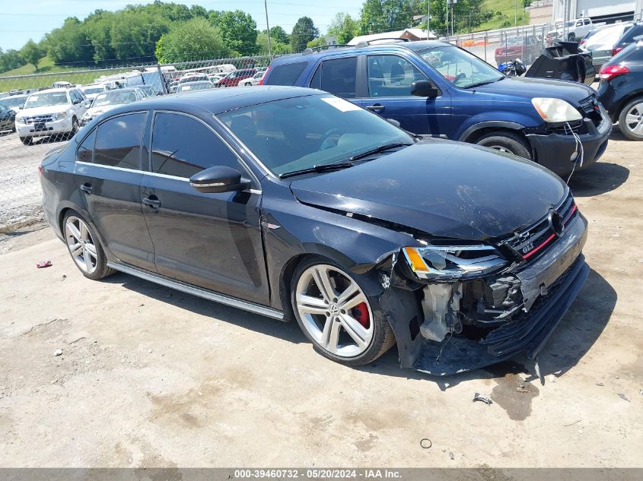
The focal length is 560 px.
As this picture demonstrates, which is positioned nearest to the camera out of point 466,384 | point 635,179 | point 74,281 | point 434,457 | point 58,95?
point 434,457

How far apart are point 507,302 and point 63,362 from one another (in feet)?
10.6

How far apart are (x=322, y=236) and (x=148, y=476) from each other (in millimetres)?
1607

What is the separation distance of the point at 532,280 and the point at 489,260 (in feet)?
0.90

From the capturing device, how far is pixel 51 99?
68.0 ft

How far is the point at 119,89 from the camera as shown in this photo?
18984 mm

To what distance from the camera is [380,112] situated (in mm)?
7258

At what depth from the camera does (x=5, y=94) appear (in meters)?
33.9

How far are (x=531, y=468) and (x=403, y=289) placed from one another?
1.09 meters

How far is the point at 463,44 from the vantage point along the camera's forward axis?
118 feet

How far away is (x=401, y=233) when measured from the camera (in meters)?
3.19

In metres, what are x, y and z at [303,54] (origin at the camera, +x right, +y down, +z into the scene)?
(-0.25, -2.70, 8.13)

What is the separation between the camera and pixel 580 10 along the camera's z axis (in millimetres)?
57344

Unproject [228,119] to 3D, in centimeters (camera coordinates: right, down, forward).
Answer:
(-69, -90, 418)

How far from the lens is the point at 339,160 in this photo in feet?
13.2

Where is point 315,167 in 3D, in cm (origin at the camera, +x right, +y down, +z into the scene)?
(-4, -51, 389)

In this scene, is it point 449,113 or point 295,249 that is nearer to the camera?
point 295,249

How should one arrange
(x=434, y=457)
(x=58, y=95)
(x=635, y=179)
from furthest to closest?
1. (x=58, y=95)
2. (x=635, y=179)
3. (x=434, y=457)

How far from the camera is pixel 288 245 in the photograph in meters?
3.57

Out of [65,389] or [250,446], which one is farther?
[65,389]

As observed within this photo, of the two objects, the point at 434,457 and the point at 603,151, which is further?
the point at 603,151

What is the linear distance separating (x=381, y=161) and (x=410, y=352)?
144 centimetres

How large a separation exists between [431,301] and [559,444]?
968 mm
